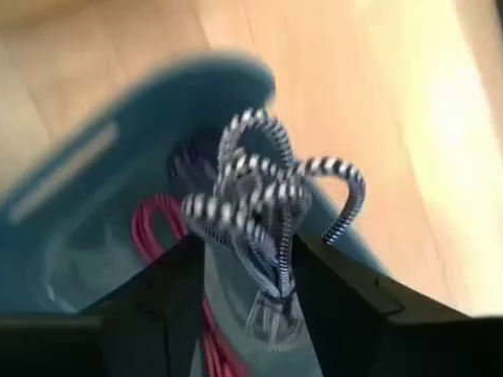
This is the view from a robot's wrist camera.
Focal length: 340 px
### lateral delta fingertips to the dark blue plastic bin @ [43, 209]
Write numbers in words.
Left: ten centimetres.

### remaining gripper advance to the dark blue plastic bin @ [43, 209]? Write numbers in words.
Six centimetres.

